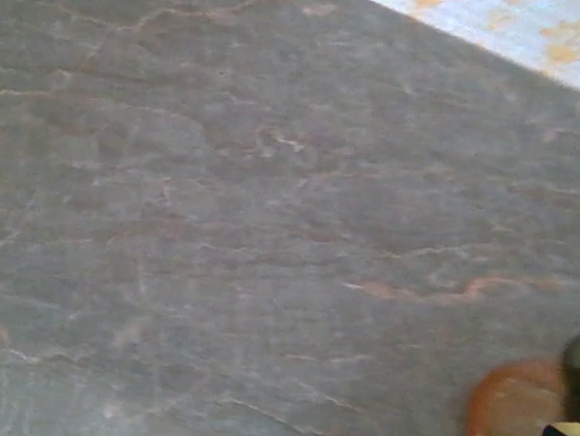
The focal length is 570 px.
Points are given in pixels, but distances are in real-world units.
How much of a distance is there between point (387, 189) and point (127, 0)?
0.261 meters

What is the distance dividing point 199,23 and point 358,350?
297mm

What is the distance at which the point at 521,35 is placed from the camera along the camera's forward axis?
0.565 m

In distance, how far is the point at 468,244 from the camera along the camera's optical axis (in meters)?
0.431

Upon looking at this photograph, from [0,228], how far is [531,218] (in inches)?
15.37

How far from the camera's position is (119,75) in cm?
41.8

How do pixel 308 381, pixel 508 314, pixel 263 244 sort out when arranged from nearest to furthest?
pixel 308 381 → pixel 263 244 → pixel 508 314

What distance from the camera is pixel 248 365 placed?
327mm

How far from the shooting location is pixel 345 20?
0.537 m

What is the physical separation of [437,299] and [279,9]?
0.294 meters

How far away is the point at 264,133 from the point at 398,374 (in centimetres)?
19.8

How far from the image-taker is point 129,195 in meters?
0.365

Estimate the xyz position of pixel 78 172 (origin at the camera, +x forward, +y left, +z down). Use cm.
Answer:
(36.3, 13.8, -3.0)

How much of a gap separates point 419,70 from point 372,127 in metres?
0.100

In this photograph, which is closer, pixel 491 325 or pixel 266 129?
pixel 491 325

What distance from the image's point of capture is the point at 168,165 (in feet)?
1.270

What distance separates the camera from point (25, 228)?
33.0 cm

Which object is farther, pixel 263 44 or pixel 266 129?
pixel 263 44

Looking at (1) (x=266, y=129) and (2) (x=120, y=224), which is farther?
(1) (x=266, y=129)

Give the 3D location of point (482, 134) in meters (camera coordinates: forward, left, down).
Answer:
(0.506, -0.165, -0.071)

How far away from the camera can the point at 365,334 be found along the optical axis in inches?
14.28

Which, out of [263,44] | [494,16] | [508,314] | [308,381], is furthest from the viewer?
[494,16]

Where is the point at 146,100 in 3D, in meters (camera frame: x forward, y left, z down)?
(0.412, 0.105, -0.086)
